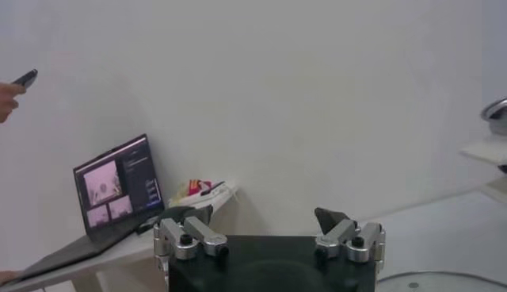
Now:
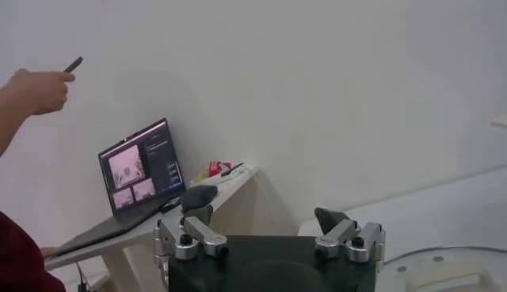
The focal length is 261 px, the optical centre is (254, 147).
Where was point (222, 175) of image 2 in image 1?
[202, 194]
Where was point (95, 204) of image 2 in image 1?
[67, 221]
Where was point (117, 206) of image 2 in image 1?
[91, 224]
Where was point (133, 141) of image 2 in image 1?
[111, 157]
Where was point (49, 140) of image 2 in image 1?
[20, 153]
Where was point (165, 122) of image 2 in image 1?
[145, 138]
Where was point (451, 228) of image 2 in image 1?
[426, 252]
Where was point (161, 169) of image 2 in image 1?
[139, 186]
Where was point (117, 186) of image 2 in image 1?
[92, 203]
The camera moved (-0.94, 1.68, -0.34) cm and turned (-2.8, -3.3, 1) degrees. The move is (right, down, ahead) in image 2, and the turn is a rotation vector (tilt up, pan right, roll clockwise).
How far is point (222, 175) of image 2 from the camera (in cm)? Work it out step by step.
Same point in image 1: (202, 194)
Lens distortion: small
Without the rotation = (202, 194) rotated by (2.8, 3.3, -1) degrees = (219, 181)
Shift in y = 181 - 175 = 6 px, too small to triangulate
Estimated depth: about 70.3 cm
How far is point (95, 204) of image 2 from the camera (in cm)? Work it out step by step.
Same point in image 1: (67, 221)
Lens distortion: small
Without the rotation = (67, 221) rotated by (2.8, 3.3, -1) degrees = (92, 208)
Shift in y = 208 - 204 = 4 px, too small to triangulate
Estimated depth: about 104.6 cm
